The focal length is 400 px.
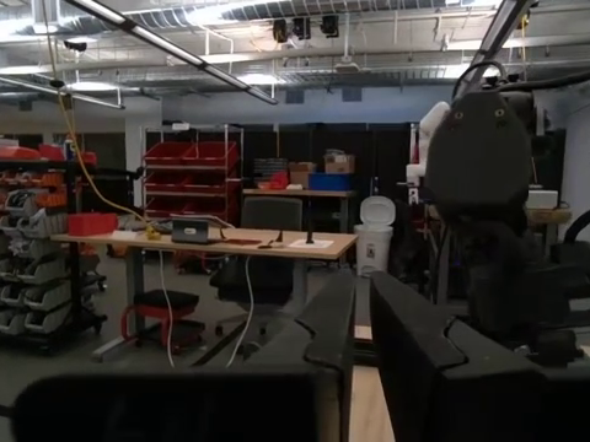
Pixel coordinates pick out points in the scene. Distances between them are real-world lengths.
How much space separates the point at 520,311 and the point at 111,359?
271.7 cm

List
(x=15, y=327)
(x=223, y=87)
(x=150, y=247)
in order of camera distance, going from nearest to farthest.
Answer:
(x=150, y=247)
(x=15, y=327)
(x=223, y=87)

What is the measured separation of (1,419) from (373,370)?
6.822 feet

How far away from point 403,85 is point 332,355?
5395 millimetres

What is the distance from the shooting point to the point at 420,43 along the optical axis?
13.213 ft

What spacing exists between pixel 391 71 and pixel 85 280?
375.9 centimetres

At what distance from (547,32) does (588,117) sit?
202.2 cm

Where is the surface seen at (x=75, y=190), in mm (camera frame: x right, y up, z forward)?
(-1393, 191, 2634)

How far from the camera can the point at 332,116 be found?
5.168 m

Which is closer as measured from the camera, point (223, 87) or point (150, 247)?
point (150, 247)

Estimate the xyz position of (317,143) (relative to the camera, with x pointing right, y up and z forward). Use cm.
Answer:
(27.4, 91.3, 466.7)

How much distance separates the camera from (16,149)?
104.69 inches

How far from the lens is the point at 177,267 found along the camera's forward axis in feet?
14.203

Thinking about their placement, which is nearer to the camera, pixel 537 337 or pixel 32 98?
pixel 537 337

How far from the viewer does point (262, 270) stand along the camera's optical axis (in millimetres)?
2448

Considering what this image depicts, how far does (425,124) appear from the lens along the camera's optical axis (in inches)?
88.54

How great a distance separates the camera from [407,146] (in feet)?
13.539

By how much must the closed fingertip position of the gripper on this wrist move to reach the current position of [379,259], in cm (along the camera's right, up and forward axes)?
(80.6, -35.8, 372.2)

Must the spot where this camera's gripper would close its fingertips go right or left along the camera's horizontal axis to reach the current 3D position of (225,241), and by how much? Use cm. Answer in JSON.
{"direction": "left", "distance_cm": 41.2}

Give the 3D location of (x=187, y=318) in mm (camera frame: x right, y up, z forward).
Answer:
(-822, -754, 3125)

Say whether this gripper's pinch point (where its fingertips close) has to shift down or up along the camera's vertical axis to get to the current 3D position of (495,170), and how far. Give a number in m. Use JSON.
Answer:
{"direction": "up", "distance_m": 0.050}

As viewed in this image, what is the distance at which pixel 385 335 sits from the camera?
0.087 metres

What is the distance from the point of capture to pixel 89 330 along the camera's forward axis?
2926 mm

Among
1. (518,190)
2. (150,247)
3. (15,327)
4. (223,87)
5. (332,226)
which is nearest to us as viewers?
(518,190)

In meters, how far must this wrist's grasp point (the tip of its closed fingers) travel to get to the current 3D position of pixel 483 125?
0.172

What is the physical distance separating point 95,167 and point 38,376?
131.7cm

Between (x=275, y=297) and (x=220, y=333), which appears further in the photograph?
(x=220, y=333)
